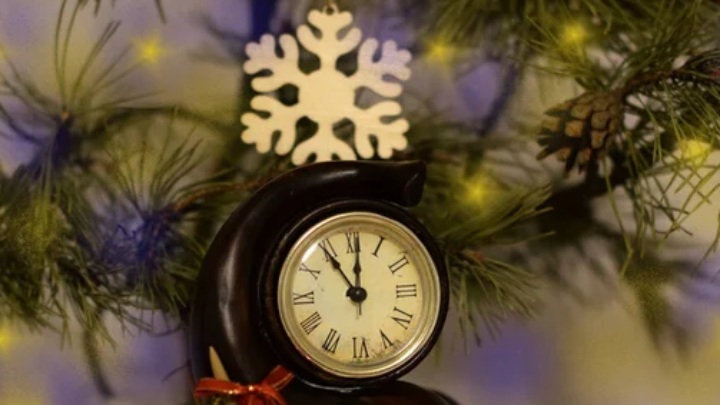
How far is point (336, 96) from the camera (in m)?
0.528
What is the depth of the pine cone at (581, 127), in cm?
51.5
